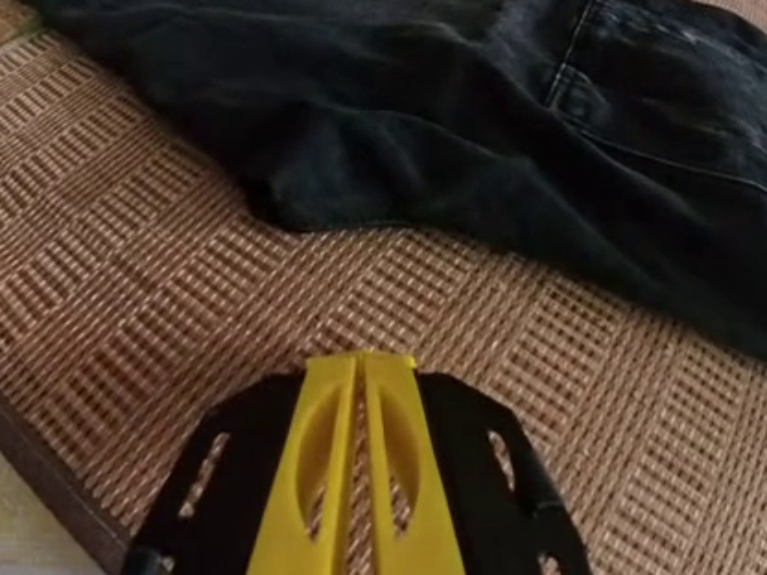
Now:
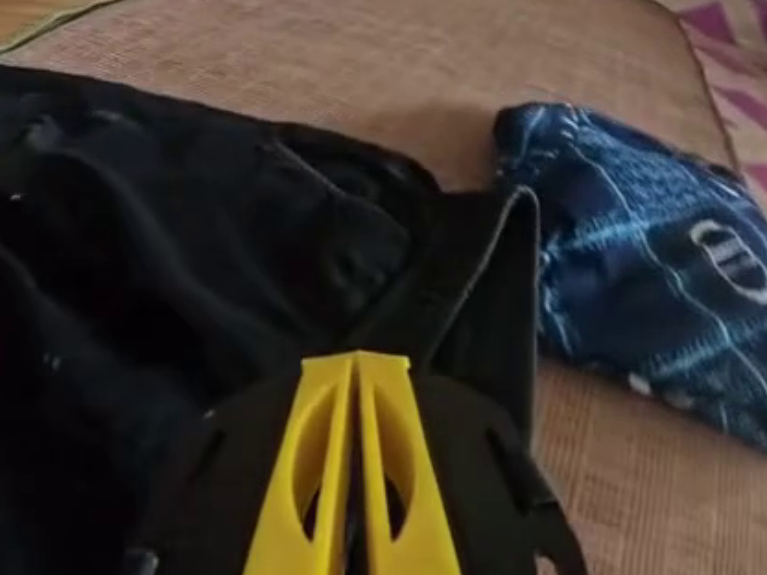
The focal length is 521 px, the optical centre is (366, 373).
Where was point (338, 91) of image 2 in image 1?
hidden
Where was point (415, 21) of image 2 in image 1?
out of view
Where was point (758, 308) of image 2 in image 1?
out of view
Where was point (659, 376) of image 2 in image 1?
out of view
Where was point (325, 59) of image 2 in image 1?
out of view
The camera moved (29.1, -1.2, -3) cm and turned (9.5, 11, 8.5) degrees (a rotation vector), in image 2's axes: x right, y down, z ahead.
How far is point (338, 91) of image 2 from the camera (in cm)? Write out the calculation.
Match in image 1: hidden, so can't triangulate
Depth ≈ 62.7 cm
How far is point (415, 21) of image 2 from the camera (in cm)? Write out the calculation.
Match in image 1: out of view, so can't triangulate
Depth ≈ 85.5 cm
